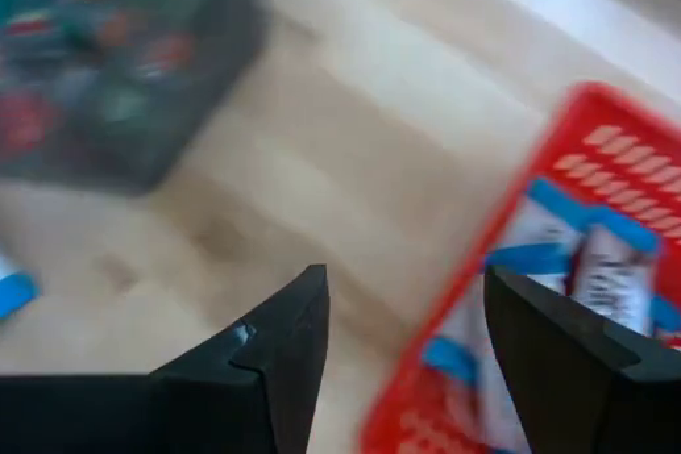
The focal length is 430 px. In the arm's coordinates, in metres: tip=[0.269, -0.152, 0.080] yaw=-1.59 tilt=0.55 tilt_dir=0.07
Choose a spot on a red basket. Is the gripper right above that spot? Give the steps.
Red basket: at (630, 163)
Spot straight below the gripper: (411, 290)
Offset right in the picture ≈ 0.087 m
Offset up in the picture ≈ 0.049 m
Picture right, in the arm's axes = (cos(yaw), sin(yaw)) = (cos(-1.59), sin(-1.59)) = (-0.019, -1.000)
Picture up, in the arm's axes = (-sin(yaw), cos(yaw)) = (1.000, -0.019)
Move = offset right × picture right + offset up × picture up = 0.087 × (-0.019, -1.000) + 0.049 × (1.000, -0.019) = (0.047, -0.088) m
New position = tip + move = (0.269, -0.152) + (0.047, -0.088) = (0.316, -0.240) m
Distance to move = √(0.047² + (-0.088)²) = 0.100 m
Lined up (within 0.02 m)? 0.100 ≥ 0.02, so no
